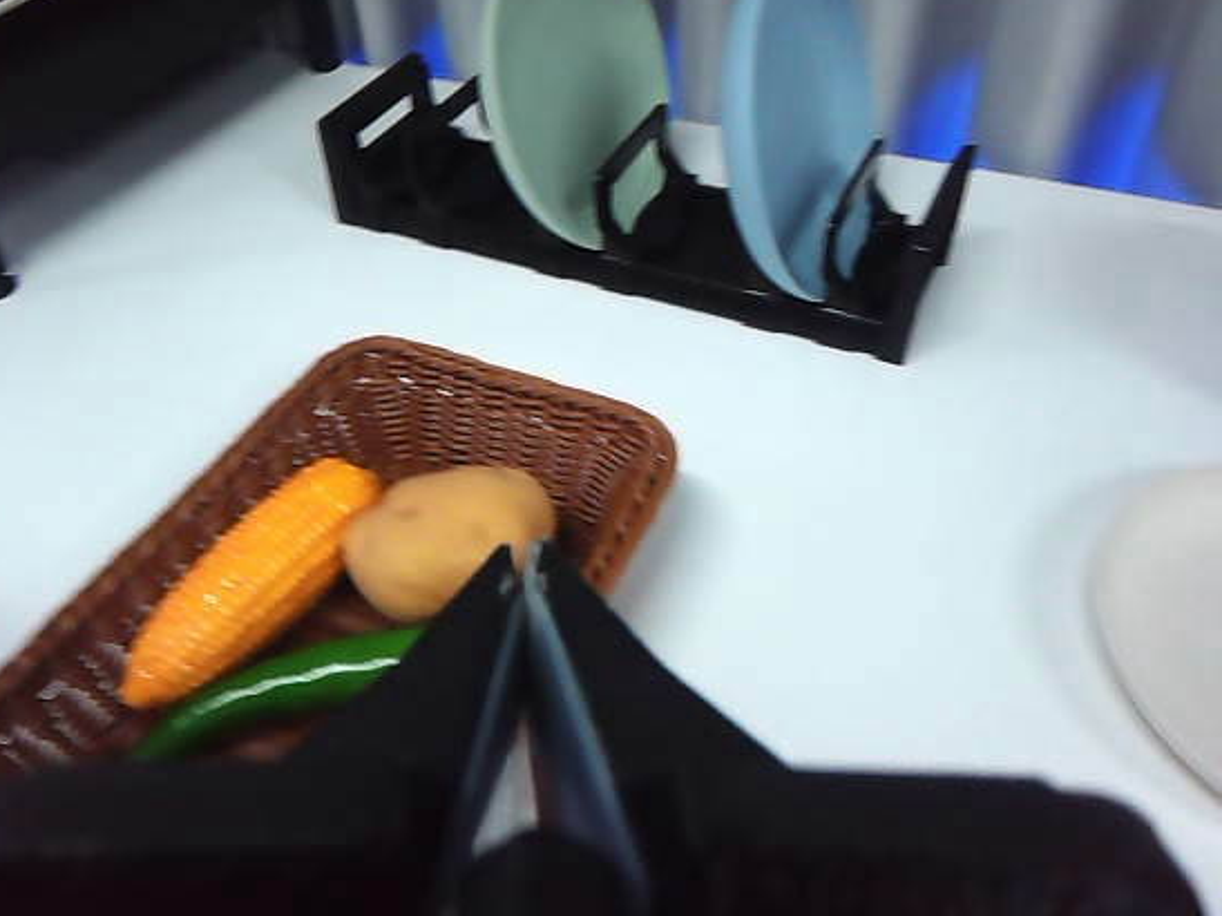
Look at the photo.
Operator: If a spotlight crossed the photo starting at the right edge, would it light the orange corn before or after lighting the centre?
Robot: after
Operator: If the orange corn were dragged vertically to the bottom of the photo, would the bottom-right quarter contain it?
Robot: no
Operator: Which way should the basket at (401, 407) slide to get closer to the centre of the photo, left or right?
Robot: right
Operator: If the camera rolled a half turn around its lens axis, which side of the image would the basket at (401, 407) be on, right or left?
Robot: right
